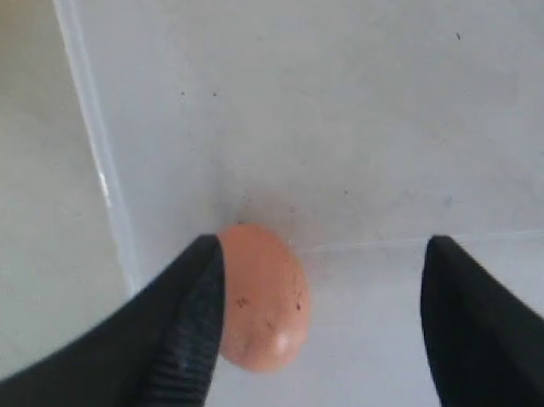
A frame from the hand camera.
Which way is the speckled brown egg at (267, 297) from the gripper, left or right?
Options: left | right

left

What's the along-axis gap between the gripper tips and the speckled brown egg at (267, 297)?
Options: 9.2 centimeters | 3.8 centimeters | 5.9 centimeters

5.9 centimeters

